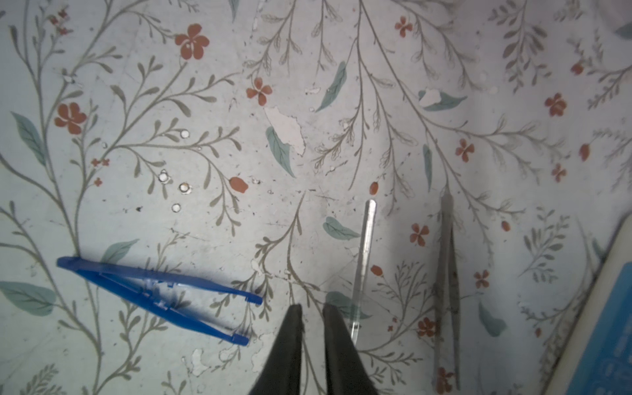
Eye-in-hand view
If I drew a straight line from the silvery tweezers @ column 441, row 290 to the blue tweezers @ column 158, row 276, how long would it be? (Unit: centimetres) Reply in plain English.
Straight-line distance, the silvery tweezers @ column 441, row 290 to the blue tweezers @ column 158, row 276: 17.5 centimetres.
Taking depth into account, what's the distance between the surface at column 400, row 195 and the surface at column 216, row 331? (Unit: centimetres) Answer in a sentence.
The distance from the surface at column 400, row 195 to the surface at column 216, row 331 is 13.4 centimetres.
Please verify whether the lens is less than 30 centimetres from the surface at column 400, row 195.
yes
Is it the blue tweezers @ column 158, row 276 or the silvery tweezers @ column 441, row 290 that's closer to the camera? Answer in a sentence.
Weighing the blue tweezers @ column 158, row 276 against the silvery tweezers @ column 441, row 290 for camera distance, the nearer is the blue tweezers.
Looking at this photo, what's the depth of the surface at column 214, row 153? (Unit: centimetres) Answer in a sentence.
Measured from the camera, the surface at column 214, row 153 is 13.1 centimetres away.
